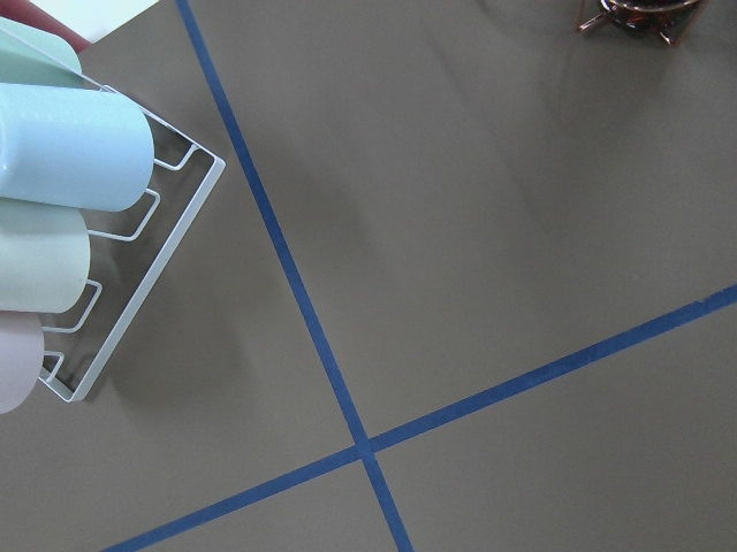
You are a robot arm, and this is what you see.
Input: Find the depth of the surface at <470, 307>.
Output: It's 358 mm away.
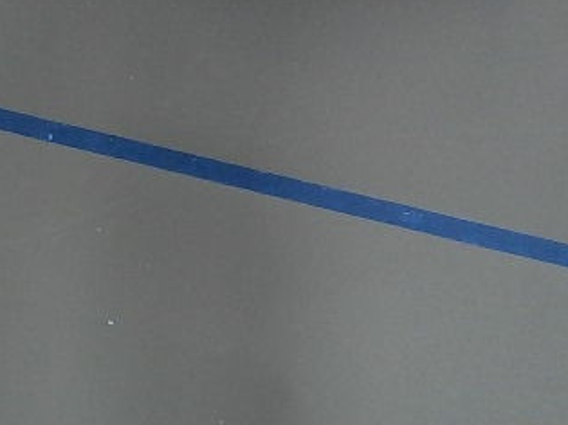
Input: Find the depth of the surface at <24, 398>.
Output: It's 387 mm away.
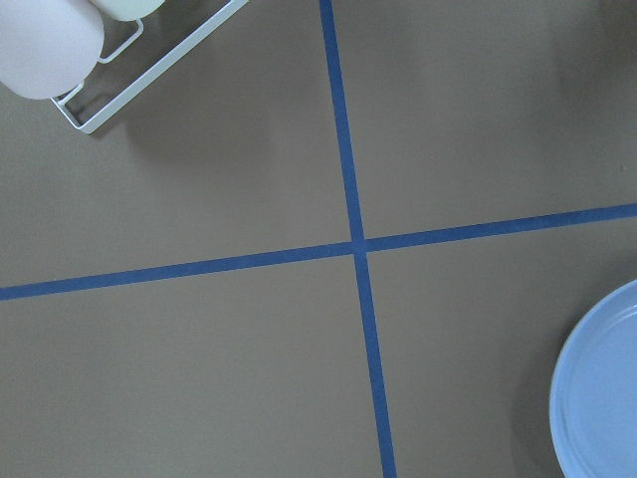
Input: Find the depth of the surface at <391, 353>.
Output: It's 350 mm away.
